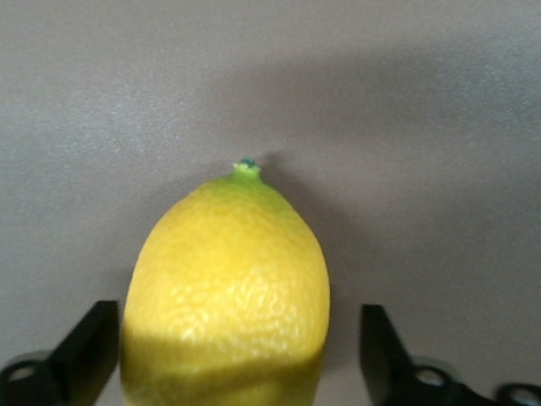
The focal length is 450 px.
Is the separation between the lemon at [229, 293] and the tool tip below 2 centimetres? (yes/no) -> No.
